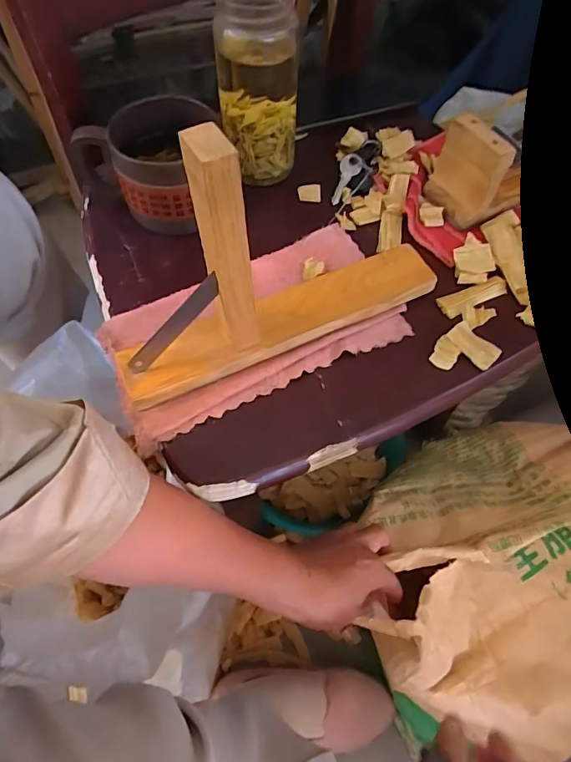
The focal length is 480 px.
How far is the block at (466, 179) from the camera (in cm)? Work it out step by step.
Endpoints: (466, 114), (466, 229)
Actual size: about 10.3 cm
Size in the image = 229 - 114 = 115 px
Depth = focal length * actual size / size in the image = 480 * 10.3 / 115 = 43.0 cm
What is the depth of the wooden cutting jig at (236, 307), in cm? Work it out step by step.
Endpoints: (119, 378), (420, 255)
Actual size: about 21.8 cm
Size in the image = sqrt((420 - 119)^2 + (378 - 255)^2) = 325 px
Depth = focal length * actual size / size in the image = 480 * 21.8 / 325 = 32.2 cm
